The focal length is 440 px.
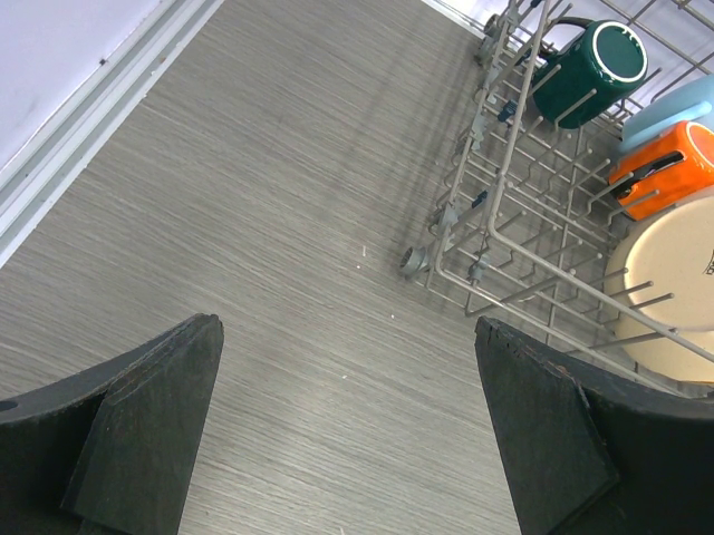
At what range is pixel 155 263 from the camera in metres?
0.349

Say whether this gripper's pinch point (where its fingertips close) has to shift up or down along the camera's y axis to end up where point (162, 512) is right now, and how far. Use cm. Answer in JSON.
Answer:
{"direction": "down", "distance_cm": 3.9}

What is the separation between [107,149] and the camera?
36.5 centimetres

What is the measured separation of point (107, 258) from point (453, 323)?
304 mm

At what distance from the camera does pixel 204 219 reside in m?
0.374

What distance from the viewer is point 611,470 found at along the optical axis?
7.1 cm

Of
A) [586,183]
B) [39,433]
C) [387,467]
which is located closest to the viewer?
[39,433]

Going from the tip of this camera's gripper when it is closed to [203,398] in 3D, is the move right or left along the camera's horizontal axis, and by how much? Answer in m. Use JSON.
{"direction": "left", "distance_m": 0.043}

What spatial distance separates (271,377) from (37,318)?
173mm

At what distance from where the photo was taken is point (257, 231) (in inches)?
15.17

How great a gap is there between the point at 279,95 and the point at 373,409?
12.41 inches

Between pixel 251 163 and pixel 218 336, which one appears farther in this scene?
pixel 251 163

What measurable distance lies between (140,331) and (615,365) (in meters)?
0.448

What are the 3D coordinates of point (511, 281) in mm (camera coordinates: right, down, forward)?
(143, 11, 409)

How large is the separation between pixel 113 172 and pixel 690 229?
50.7 centimetres

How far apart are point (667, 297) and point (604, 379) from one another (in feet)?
1.152

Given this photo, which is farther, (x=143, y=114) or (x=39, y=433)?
(x=143, y=114)

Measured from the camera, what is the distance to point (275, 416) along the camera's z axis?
342mm

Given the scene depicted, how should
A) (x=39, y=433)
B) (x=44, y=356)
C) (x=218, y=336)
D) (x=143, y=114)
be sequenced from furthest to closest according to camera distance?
(x=143, y=114) → (x=44, y=356) → (x=218, y=336) → (x=39, y=433)

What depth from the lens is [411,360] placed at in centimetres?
39.4

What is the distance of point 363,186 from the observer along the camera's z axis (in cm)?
43.7

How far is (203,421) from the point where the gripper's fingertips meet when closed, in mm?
54

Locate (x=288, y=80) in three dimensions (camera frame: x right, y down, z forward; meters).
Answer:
(-0.072, -0.195, 0.448)

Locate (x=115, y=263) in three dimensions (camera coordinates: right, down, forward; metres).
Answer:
(-0.189, -0.005, 0.339)

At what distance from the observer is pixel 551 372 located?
92mm

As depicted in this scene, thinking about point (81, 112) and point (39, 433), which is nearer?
point (39, 433)

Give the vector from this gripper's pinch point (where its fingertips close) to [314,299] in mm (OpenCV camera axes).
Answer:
(-35, 7, 234)
